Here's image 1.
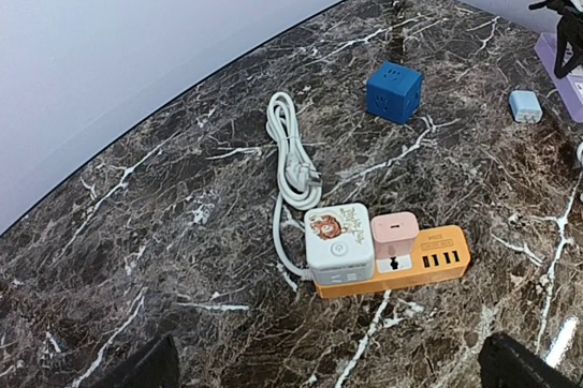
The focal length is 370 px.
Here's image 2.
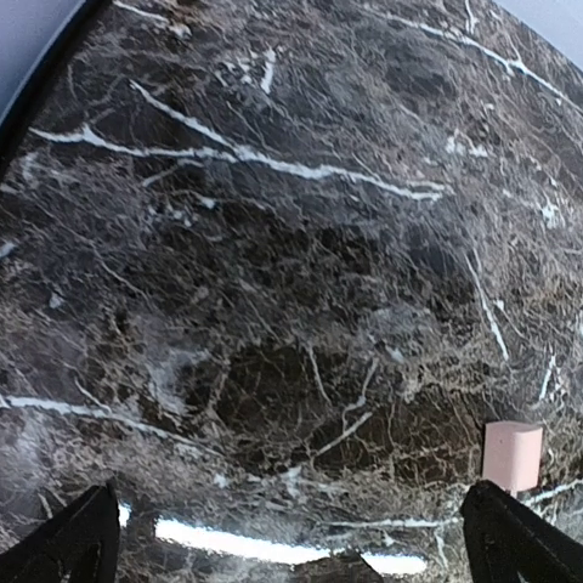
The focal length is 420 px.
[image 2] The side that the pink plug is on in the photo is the right.
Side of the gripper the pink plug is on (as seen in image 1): right
